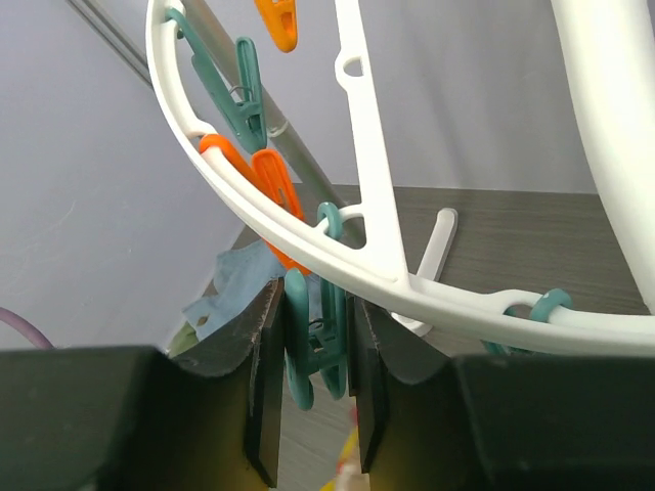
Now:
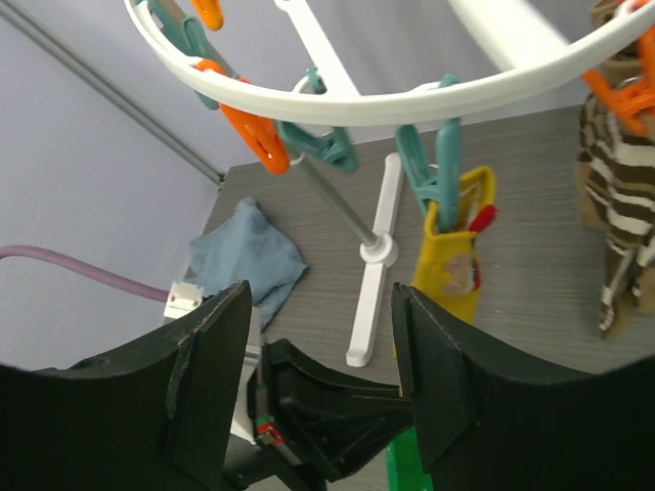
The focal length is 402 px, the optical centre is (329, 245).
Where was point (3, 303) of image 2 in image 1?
[20, 291]
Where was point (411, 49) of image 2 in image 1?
[491, 104]
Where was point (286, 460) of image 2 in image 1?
moved
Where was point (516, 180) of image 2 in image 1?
[587, 271]
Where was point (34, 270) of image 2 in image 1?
[56, 262]
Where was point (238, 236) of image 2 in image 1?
[266, 266]
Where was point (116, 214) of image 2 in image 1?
[148, 215]
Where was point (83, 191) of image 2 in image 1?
[120, 188]
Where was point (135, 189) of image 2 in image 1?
[172, 192]
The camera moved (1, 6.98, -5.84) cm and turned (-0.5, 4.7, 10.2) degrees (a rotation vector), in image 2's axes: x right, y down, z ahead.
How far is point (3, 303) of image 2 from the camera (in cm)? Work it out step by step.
Match in image 1: (20, 291)
Lens distortion: small
Corrected for the turn = (20, 291) rotated by (0.5, -4.7, -10.2) degrees = (-21, 351)
Parallax in y = 351 − 303 = 48 px
Pixels from centre = 351 − 245 = 106 px
Depth = (focal length × move down − pixels from centre × move ahead) / parallax = (402 × 6.98 − 106 × (-5.84)) / 48 = (2805.96 − (-619.04)) / 48 = 3425 / 48 = 71.4 cm
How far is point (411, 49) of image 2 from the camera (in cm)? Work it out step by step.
Match in image 1: (491, 104)
Lens distortion: small
Corrected for the turn = (491, 104) rotated by (0.5, -4.7, -10.2) degrees = (428, 81)
Parallax in y = 81 − 49 = 32 px
Pixels from centre = 81 − 245 = -164 px
Depth = (focal length × move down − pixels from centre × move ahead) / parallax = (402 × 6.98 − (-164) × (-5.84)) / 32 = (2805.96 − 957.76) / 32 = 1848.2 / 32 = 57.8 cm
